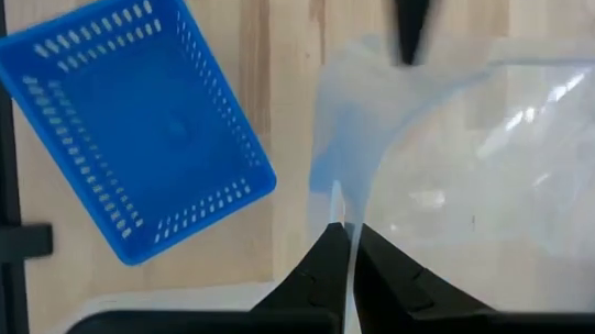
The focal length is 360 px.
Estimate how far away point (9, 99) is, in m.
0.255
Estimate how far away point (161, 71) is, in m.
0.278
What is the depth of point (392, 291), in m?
0.066
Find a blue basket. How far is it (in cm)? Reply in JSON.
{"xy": [110, 74], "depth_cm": 26.8}
